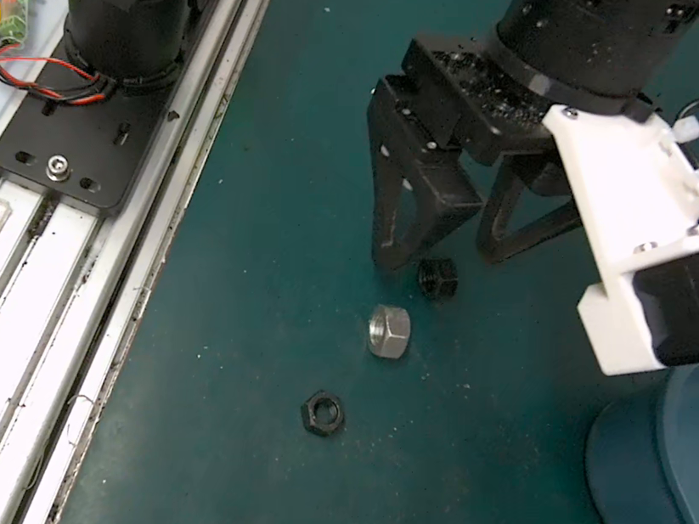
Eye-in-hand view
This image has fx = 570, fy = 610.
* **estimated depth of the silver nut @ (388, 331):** 12.4 inches.
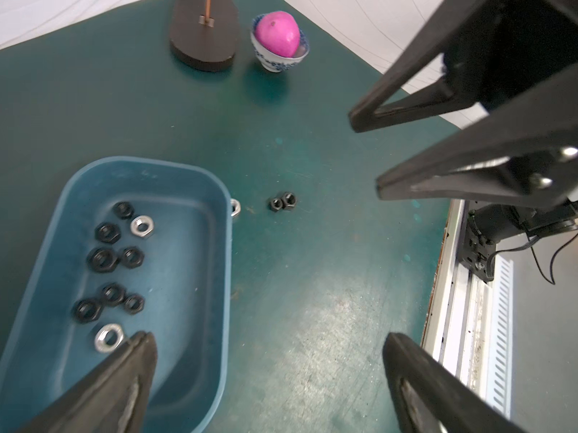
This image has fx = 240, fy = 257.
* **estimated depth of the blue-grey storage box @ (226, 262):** 9.7 inches.
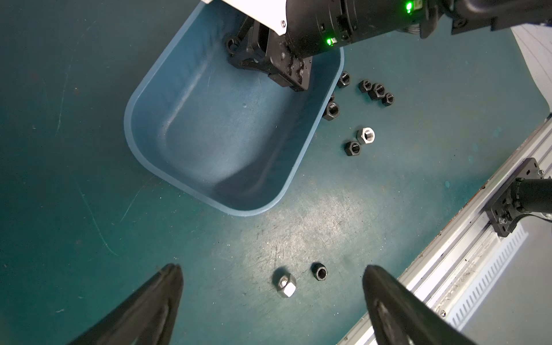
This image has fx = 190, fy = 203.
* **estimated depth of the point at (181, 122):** 9.2 inches.
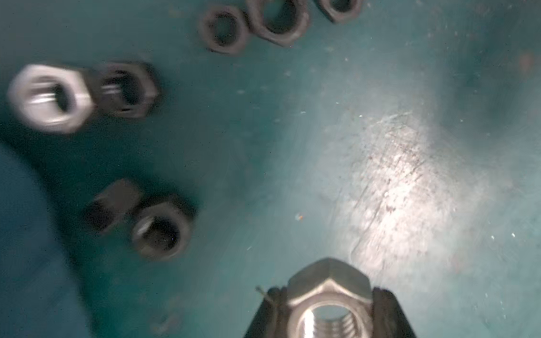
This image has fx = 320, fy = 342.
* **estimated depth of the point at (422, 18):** 4.9 inches.
